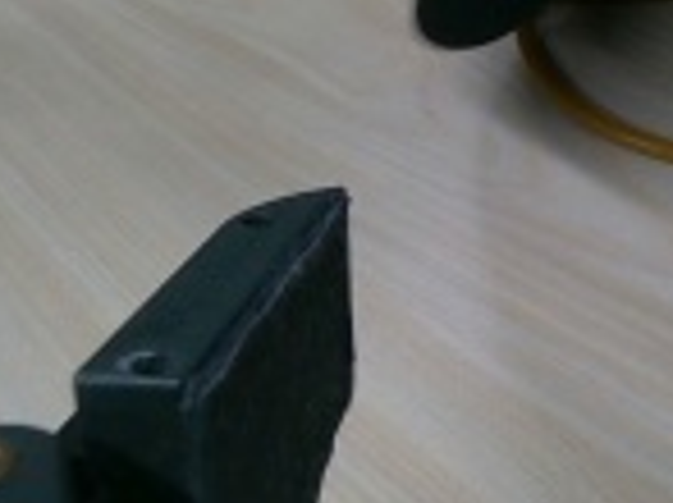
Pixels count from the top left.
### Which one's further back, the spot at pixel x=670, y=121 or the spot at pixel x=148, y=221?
The spot at pixel x=148, y=221.

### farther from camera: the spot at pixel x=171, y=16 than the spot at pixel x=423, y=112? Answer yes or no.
Yes.

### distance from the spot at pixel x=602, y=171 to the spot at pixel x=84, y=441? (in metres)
Approximately 0.197 meters.

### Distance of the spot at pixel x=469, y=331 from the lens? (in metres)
Approximately 0.230 meters.

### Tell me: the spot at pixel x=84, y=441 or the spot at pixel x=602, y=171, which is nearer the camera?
The spot at pixel x=84, y=441.

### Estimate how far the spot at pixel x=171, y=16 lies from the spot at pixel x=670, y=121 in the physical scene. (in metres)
Approximately 0.184 meters.

